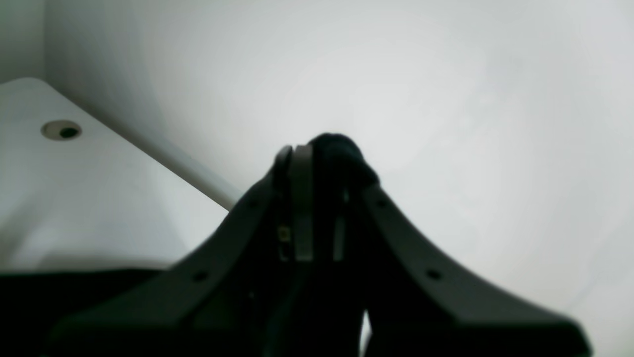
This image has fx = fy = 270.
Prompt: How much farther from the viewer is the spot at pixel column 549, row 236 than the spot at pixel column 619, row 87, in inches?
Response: 4.1 inches

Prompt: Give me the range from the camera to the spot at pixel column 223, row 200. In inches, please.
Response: 28.0 inches

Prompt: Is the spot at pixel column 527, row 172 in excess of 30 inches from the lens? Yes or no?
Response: no

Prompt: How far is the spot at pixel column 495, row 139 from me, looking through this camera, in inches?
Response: 16.7 inches

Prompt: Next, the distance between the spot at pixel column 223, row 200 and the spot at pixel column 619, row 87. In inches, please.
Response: 30.0 inches

